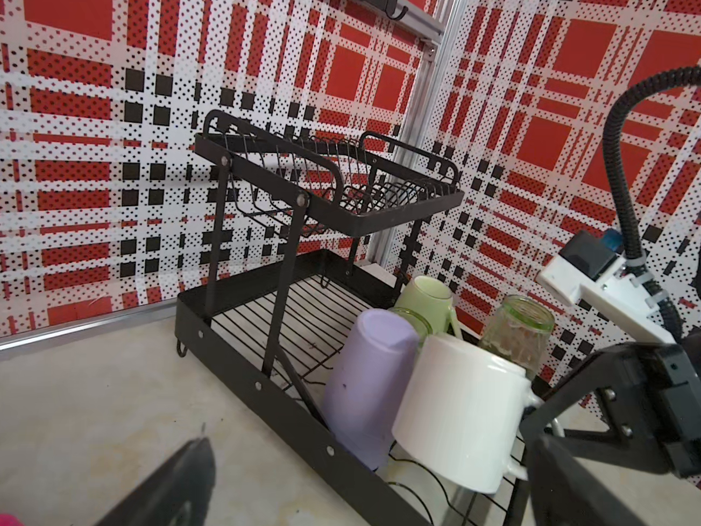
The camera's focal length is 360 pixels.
**the upside-down lavender cup located at (365,380) further from lens than the pale-green mug located at (427,294)
Yes or no?**
no

**Q: distance between the upside-down lavender cup located at (365,380) and the surface at (585,84)? I need it in cm. Reply in plain English.**
That's roughly 56.1 cm.

**Using depth, how far is the pale-green mug located at (427,294) from the surface at (692,53)? I need it in cm. Reply in plain English.**
47.4 cm or so.

**Work out how far the surface at (637,194) is from the camera's viewpoint. I need it in cm. Reply in plain English.**
Around 52.9 cm.

**please estimate depth for the surface at (516,340)
I need it in cm. Reply in plain English.**
About 42.0 cm.

**Who's farther from the camera here, the surface at (416,83) or the surface at (588,151)? Reply in plain English.**
The surface at (416,83) is more distant.

**At what distance from the camera does the surface at (692,53) appear? I need it in cm. Reply in plain English.**
About 46.1 cm.

